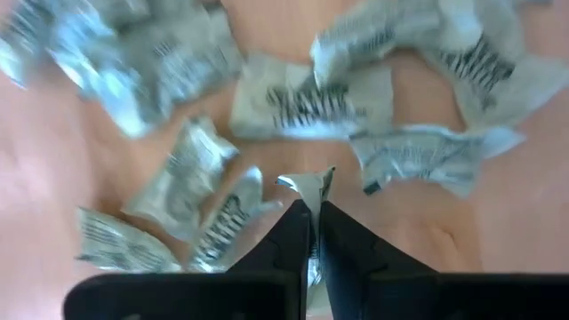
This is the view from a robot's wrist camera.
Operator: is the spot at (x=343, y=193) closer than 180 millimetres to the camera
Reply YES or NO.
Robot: YES.
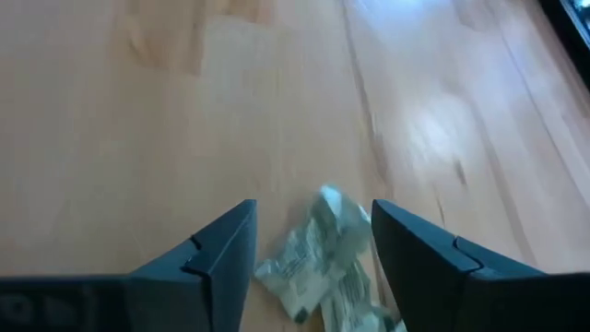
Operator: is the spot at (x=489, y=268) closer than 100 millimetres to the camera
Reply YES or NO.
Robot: YES.
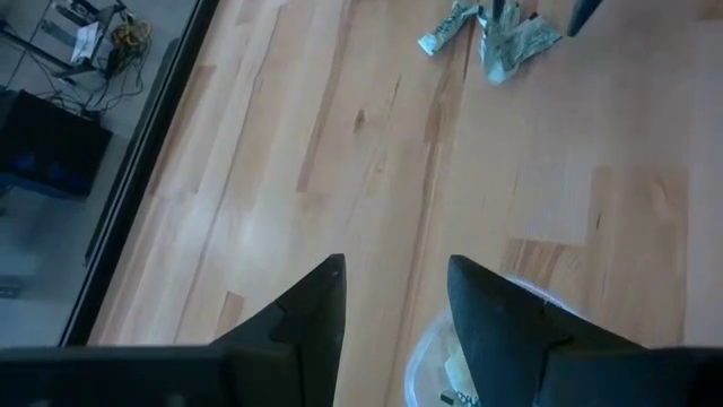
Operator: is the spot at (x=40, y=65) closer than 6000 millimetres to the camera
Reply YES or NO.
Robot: YES.
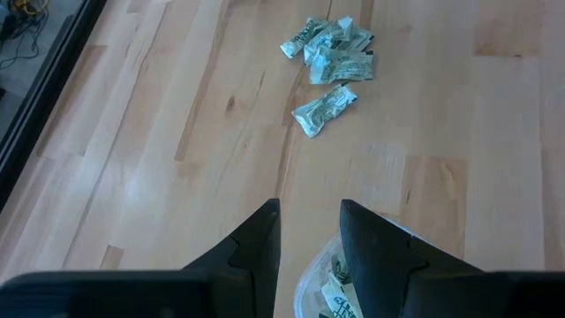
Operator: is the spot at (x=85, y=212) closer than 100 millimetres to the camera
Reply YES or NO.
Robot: NO.
